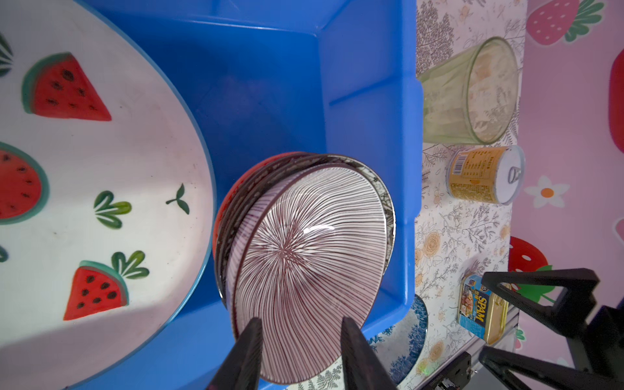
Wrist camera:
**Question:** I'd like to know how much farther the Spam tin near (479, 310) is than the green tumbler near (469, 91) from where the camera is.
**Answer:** About 18 cm

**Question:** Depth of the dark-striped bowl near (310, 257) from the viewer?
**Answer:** About 16 cm

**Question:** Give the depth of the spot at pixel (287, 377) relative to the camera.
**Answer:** About 12 cm

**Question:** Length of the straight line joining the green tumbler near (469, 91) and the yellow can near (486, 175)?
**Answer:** About 14 cm

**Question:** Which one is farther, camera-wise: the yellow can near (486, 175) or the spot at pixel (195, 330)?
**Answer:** The yellow can near (486, 175)

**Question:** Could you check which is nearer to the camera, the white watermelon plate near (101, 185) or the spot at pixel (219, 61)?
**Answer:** The white watermelon plate near (101, 185)

